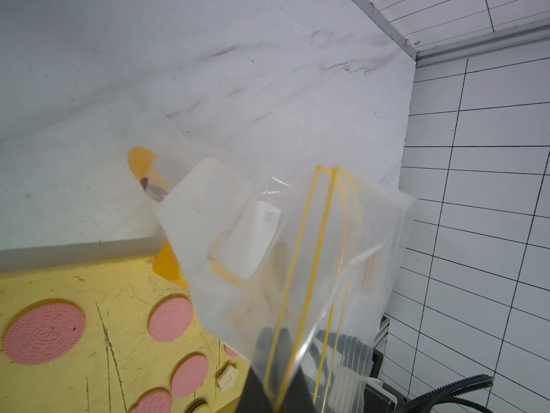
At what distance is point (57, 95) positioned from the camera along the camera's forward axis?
0.16m

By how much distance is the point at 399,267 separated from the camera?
0.70 m

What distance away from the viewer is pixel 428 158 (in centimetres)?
63.2

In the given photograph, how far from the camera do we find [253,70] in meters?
0.26

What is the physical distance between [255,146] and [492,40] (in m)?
0.61

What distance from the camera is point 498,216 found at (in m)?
0.54

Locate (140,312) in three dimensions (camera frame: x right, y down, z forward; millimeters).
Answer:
(-126, 93, 214)

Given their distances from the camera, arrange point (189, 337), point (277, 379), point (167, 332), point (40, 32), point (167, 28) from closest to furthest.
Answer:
point (277, 379) → point (40, 32) → point (167, 28) → point (167, 332) → point (189, 337)

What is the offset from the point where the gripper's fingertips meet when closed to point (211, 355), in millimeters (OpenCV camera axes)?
(-76, 120, 187)

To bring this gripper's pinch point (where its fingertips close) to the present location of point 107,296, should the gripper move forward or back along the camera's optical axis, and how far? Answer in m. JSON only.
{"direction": "forward", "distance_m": 0.098}

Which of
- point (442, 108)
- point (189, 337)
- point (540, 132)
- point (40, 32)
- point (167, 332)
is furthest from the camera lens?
point (442, 108)

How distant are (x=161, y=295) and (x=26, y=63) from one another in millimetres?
191

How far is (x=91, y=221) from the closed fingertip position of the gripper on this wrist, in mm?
171

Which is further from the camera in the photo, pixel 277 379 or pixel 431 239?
pixel 431 239

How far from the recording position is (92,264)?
0.18 metres

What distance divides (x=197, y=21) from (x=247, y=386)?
0.26 m

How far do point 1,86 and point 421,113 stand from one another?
0.77 m

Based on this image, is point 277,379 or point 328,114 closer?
point 277,379

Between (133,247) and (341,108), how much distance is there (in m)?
0.36

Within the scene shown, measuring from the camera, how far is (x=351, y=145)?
1.424 ft

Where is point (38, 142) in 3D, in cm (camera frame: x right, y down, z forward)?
(-15.9, -4.0, 15.3)

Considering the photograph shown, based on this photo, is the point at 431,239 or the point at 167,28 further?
the point at 431,239

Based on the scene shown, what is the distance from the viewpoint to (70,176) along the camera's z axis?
0.17m

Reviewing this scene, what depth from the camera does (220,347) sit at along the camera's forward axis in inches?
11.38

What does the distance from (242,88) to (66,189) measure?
0.18 meters

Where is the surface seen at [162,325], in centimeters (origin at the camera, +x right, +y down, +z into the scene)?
(-11.2, 11.1, 22.9)

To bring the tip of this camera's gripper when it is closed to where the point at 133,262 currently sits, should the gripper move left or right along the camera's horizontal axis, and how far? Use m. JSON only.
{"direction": "left", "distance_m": 0.122}
